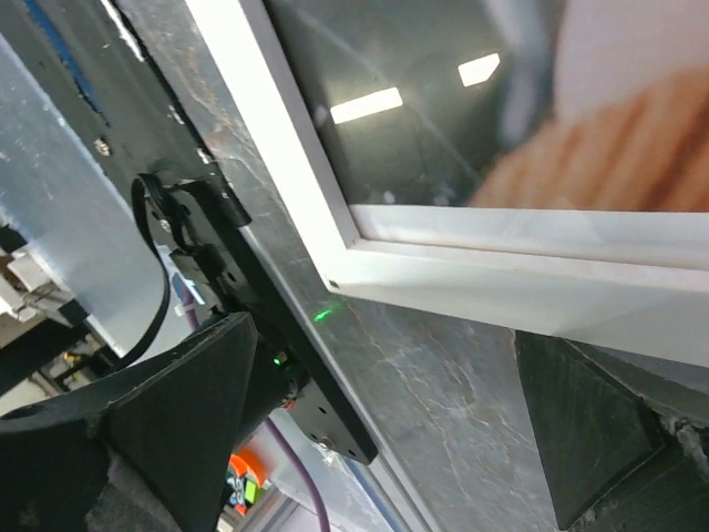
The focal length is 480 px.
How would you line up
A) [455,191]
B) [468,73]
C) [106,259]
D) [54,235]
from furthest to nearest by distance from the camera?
[54,235] > [106,259] > [455,191] > [468,73]

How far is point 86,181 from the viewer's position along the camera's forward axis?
1.064 ft

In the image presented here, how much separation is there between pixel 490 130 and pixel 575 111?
0.067 feet

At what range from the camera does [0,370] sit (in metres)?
3.354

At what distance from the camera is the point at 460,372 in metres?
0.189

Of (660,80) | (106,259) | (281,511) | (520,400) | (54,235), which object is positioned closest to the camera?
(660,80)

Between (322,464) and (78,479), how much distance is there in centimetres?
34.9

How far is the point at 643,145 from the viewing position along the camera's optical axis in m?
0.090

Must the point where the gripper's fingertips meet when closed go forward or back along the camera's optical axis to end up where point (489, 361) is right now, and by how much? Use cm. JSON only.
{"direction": "forward", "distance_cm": 2.4}

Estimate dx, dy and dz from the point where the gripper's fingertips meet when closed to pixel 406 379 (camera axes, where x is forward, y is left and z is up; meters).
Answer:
(0.071, -0.015, -0.035)

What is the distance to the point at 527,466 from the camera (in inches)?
7.90

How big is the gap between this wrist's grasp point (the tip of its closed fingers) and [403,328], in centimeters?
4.8

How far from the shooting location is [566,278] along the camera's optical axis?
111 mm

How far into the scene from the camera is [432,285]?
5.71 inches

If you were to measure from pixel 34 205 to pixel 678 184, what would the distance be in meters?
0.516

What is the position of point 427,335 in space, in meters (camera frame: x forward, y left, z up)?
(0.187, -0.029, -0.027)

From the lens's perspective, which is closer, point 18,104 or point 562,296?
point 562,296

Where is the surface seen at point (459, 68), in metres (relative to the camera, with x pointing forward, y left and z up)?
(0.107, -0.024, 0.045)

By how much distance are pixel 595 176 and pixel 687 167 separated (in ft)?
0.057

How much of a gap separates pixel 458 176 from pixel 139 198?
0.192m

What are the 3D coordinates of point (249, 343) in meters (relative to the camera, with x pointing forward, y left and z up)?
(0.147, 0.031, -0.023)

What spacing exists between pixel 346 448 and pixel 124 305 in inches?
11.27

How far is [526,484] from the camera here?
0.693 ft

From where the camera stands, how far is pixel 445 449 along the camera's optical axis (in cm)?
24.1

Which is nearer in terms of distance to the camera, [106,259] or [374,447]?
[374,447]

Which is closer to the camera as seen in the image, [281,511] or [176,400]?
[176,400]

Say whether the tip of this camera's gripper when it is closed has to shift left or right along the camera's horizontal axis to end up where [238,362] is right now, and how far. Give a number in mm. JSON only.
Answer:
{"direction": "left", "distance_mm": 41}
